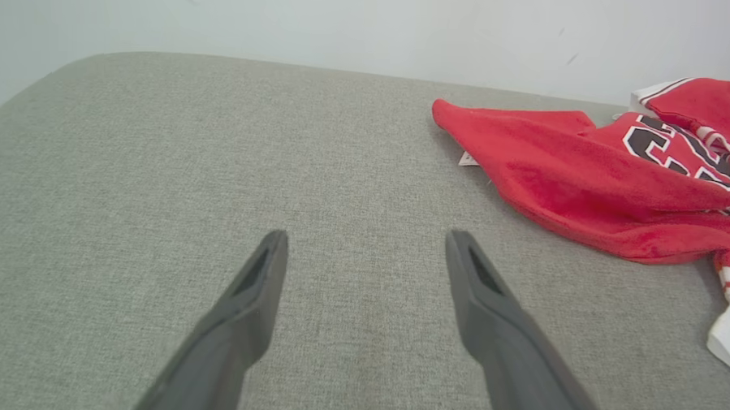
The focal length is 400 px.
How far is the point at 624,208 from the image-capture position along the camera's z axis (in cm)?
24.7

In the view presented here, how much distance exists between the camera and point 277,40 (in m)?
0.574

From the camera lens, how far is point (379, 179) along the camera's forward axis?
27.5cm

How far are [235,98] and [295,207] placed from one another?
152 millimetres

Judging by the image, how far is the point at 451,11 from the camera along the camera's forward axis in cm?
54.2

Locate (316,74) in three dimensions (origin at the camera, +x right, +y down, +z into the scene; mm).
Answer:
(-51, -136, 413)

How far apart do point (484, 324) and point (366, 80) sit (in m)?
0.366

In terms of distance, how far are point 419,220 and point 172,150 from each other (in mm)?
182

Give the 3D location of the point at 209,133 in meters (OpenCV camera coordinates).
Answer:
(-0.119, -0.055, 0.302)

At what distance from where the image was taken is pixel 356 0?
1.757 feet

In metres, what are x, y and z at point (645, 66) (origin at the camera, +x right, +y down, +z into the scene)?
(0.415, -0.205, 0.582)

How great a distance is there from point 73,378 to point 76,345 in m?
0.016

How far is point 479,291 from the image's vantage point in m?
0.081

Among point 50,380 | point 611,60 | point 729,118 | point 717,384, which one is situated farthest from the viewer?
point 611,60

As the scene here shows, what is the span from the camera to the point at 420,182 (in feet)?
0.913

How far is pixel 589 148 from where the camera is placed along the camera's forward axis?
0.253 metres

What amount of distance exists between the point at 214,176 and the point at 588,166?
0.240m

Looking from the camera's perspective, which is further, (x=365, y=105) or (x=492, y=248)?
(x=365, y=105)

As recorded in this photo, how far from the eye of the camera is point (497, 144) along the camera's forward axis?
267 mm

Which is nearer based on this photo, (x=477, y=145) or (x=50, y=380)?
(x=50, y=380)

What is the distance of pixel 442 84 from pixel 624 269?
263mm

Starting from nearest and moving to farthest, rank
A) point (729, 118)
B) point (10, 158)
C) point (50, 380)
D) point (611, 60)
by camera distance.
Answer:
1. point (50, 380)
2. point (10, 158)
3. point (729, 118)
4. point (611, 60)
